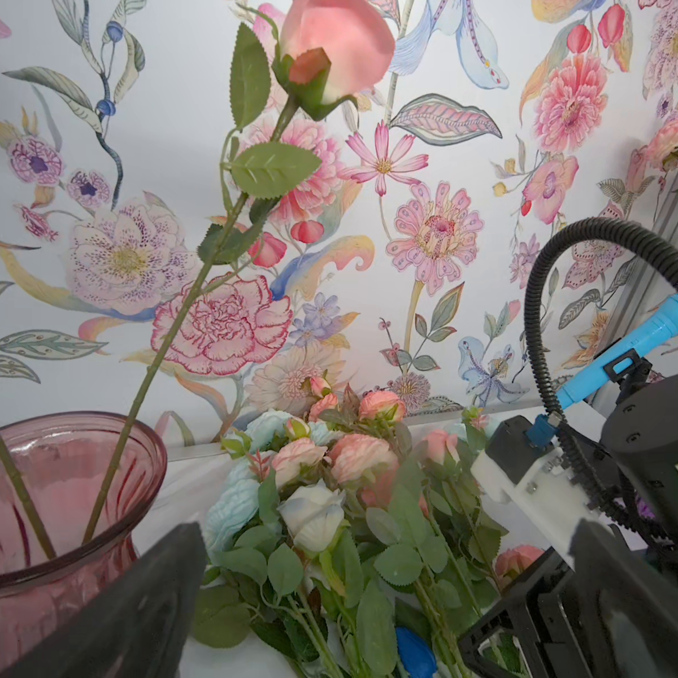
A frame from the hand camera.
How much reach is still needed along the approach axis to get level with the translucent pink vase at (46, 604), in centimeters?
3.9
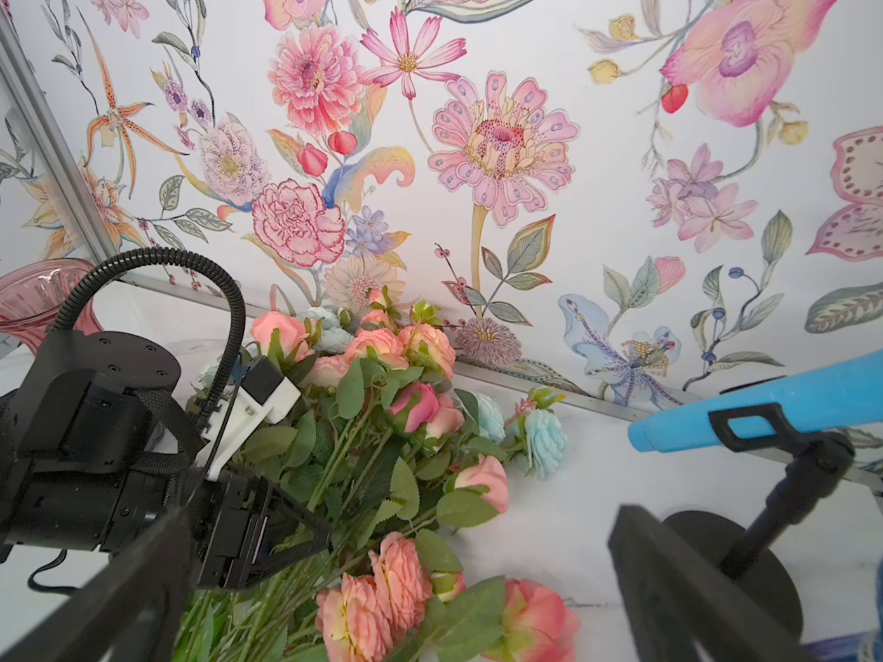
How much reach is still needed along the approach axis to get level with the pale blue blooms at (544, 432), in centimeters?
27.4
